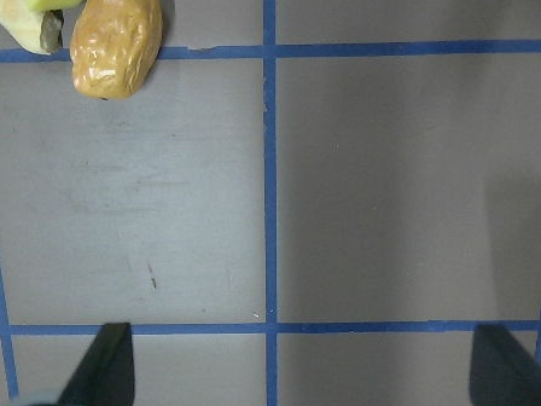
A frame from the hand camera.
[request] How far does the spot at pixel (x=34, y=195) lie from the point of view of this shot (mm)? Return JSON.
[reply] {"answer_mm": 459}
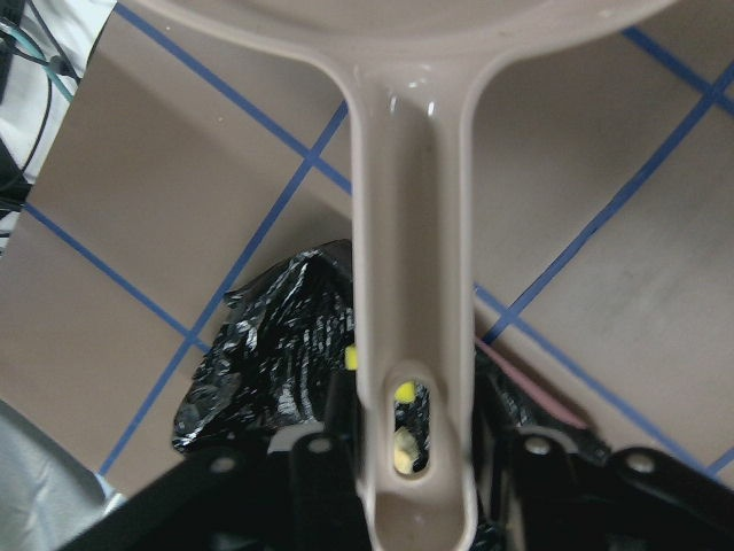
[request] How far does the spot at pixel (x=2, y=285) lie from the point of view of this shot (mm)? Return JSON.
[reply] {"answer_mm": 603}
